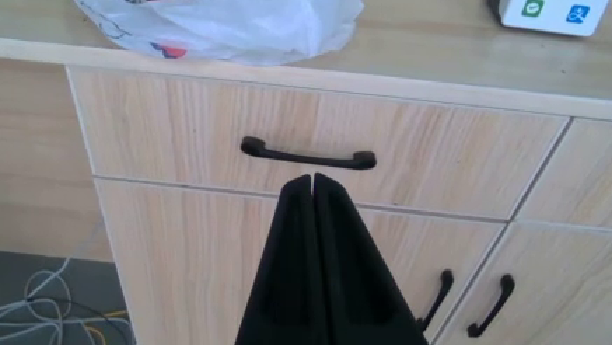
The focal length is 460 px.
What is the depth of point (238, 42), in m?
0.33
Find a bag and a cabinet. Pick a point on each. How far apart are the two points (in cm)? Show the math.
Bag: at (252, 10), depth ≈ 32.1 cm
Cabinet: at (182, 269), depth ≈ 58.4 cm
Offset in the image plane ≈ 24.1 cm
Depth offset = 58.4 − 32.1 = 26.3 cm
Distance = √(offset in the image plane² + depth offset²) = √(24.1² + 26.3²) = 35.7 cm
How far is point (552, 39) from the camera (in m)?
0.48
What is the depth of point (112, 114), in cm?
43.1
